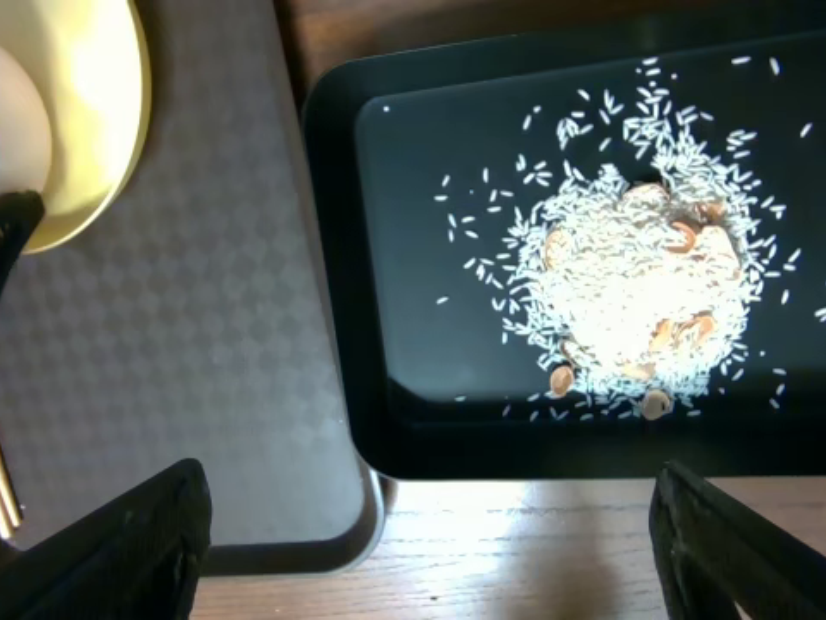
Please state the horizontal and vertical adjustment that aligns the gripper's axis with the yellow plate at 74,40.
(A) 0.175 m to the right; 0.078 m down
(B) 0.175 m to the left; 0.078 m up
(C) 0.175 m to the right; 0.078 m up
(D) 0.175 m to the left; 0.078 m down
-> (B) 0.175 m to the left; 0.078 m up
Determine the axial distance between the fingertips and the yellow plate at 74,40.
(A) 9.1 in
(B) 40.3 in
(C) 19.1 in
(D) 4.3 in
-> (A) 9.1 in
